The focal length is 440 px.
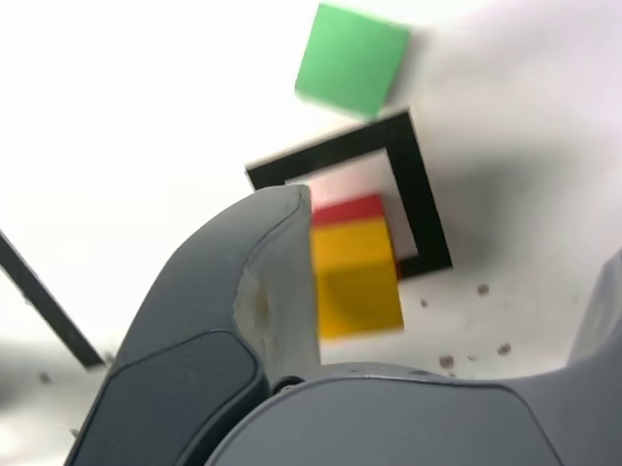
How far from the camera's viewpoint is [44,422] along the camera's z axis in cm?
37.6

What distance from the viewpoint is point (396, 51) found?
0.18 meters

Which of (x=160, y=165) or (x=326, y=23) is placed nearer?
(x=326, y=23)

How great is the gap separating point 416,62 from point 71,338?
305 mm

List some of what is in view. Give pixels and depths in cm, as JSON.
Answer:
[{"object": "red cube", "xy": [346, 209], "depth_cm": 24.9}, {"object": "straight black tape strip", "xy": [33, 287], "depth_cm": 30.7}, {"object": "green cube", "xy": [351, 58], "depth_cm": 18.7}, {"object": "yellow cube", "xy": [357, 275], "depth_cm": 20.0}]

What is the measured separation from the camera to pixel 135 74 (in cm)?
23.4

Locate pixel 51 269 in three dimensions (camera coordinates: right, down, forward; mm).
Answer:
(-178, 25, 298)

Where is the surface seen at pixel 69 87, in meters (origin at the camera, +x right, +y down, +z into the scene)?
(-0.133, -0.080, 0.239)

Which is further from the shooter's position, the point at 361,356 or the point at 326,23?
the point at 361,356

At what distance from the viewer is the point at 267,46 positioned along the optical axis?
0.22 meters

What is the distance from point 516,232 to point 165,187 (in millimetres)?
213

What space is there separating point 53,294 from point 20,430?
0.549ft

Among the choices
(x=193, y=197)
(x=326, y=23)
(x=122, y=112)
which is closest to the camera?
(x=326, y=23)

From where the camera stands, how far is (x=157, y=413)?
2.49 inches

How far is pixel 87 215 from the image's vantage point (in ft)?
0.91

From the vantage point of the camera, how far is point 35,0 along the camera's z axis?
0.22 metres

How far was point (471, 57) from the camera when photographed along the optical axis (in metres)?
0.22

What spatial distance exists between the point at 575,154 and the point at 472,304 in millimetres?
111
